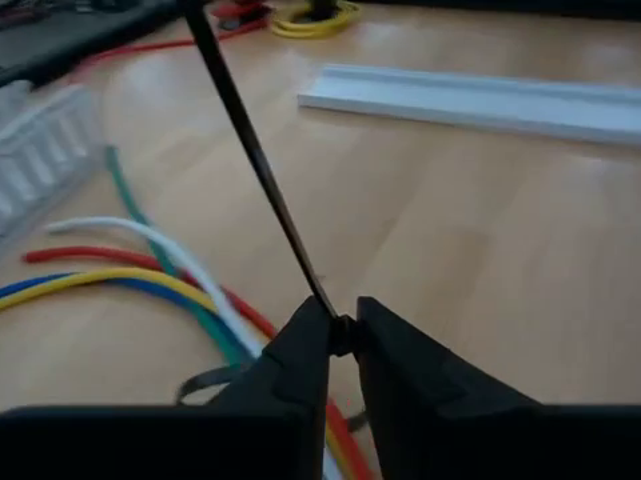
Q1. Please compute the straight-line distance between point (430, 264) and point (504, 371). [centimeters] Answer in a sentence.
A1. As the crow flies, point (430, 264) to point (504, 371) is 5.4 cm.

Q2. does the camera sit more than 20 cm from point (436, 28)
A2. yes

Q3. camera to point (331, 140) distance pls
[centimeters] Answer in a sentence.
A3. Measured from the camera, point (331, 140) is 26.6 cm away.

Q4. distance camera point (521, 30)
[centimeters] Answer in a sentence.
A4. Measured from the camera, point (521, 30) is 36.8 cm away.

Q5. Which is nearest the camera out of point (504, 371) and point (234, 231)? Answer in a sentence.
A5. Of point (504, 371) and point (234, 231), the one in front from the camera's view is point (504, 371).

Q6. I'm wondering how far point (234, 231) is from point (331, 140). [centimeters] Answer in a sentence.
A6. Point (331, 140) and point (234, 231) are 9.1 cm apart.

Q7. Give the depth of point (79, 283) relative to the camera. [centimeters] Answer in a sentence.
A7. The camera is separated from point (79, 283) by 19.3 cm.

